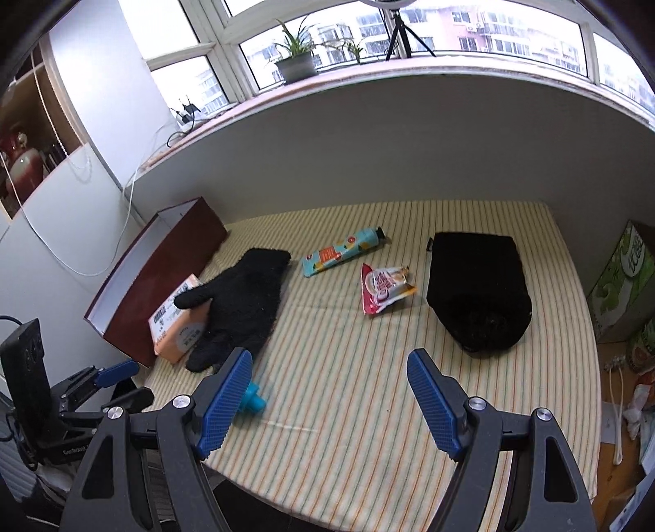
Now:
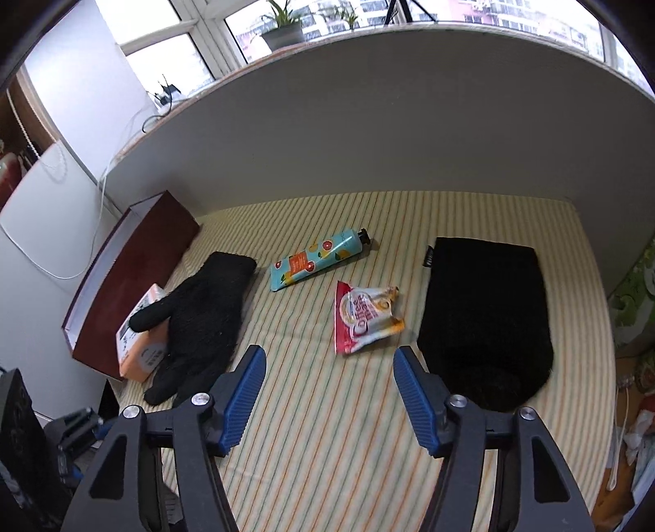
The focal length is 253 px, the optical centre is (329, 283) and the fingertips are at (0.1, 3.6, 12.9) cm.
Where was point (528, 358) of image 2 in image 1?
[514, 307]
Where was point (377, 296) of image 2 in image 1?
[393, 272]
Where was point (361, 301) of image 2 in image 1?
[382, 276]
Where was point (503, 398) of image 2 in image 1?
[496, 331]
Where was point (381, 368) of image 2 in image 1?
[400, 323]
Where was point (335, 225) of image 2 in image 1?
[355, 227]
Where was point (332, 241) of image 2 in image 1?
[355, 237]
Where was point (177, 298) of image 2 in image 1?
[219, 284]
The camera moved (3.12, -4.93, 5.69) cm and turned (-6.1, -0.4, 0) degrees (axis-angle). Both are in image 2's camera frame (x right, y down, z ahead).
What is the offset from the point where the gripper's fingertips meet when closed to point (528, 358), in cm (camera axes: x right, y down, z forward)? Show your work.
In image 1: (514, 307)
Lens distortion: too large to triangulate
Depth ≈ 11.5 cm
Right of the camera ≈ 12.3 cm
Down from the camera ≈ 4.6 cm
Offset = (right, down, depth) − fingertips = (12.3, 4.6, 11.5) − (0.1, 3.6, 12.9) = (12.2, 1.0, -1.4) cm
If I closed now, would that point be between the fingertips? no
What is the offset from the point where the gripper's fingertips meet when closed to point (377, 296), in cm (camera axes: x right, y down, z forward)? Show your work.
In image 1: (393, 272)
Lens distortion: small
With the camera's turn undone = (393, 272) rotated by (6.1, 0.4, 0) degrees = (396, 245)
Shift in y = 245 − 296 = -51 px
Pixels from centre = 245 − 283 = -38 px
Depth = (focal length × move down − pixels from centre × move ahead) ÷ shift = (253 × (-4.93) − (-38) × 5.69) ÷ (-51) = (-1247.29 − (-216.22)) ÷ (-51) = -1031.07 ÷ (-51) = 20.2 cm
Right of the camera = (x − centre x) × depth ÷ focal length = (377 − 329) × 20.2 ÷ 253 = 3.8 cm
Down from the camera = (y − centre y) × depth ÷ focal length = (296 − 283) × 20.2 ÷ 253 = 1.0 cm
Offset = (right, down, depth) − fingertips = (3.8, 1.0, 20.2) − (0.1, 3.6, 12.9) = (3.7, -2.6, 7.3) cm
If I closed now, would that point be between the fingertips? no
